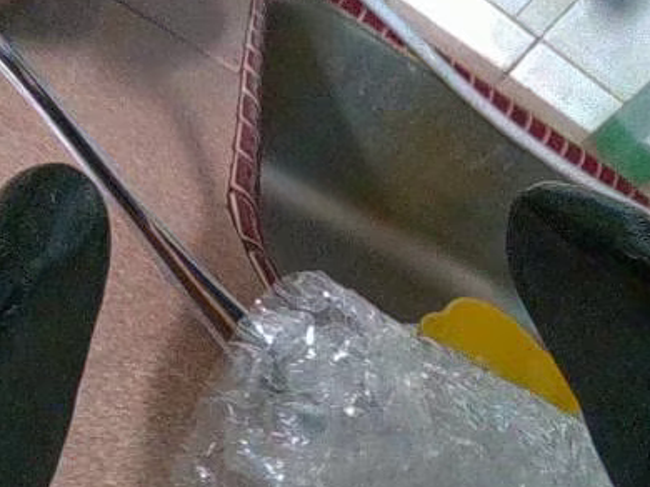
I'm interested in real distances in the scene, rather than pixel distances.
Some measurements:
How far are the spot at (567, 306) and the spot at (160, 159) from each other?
13 centimetres

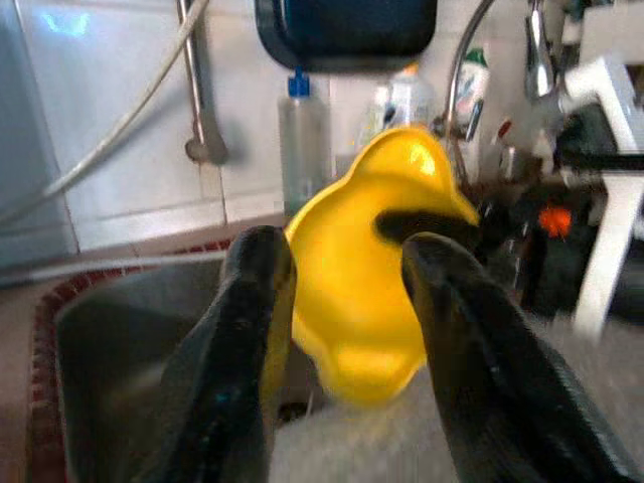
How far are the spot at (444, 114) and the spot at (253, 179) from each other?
41 centimetres

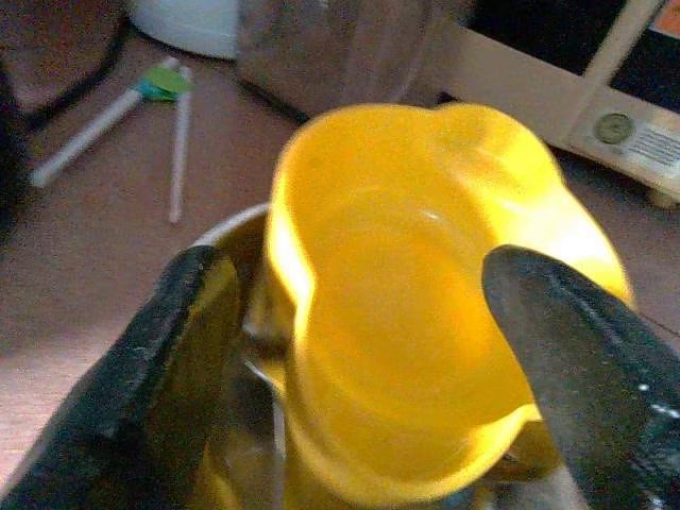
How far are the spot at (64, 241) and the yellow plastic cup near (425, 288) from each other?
14 centimetres

